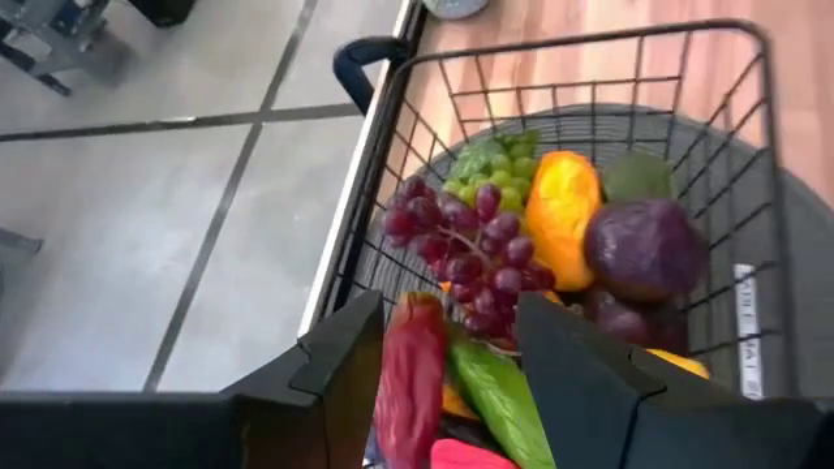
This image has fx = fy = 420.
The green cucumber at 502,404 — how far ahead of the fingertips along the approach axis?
Approx. 69 millimetres.
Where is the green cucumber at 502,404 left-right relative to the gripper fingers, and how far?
Right by 30 millimetres.
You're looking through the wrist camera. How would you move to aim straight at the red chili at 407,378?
Left by 18 millimetres, down by 96 millimetres.
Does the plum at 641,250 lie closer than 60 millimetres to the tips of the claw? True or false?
False.
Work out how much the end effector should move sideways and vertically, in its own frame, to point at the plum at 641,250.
Right by 107 millimetres, down by 27 millimetres.
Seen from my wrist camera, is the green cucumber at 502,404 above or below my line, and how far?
Down by 91 millimetres.
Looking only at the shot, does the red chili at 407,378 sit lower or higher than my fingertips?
Lower.
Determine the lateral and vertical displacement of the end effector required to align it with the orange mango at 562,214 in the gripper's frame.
Right by 85 millimetres, down by 26 millimetres.
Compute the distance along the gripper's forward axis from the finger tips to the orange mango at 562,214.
Approx. 176 millimetres.
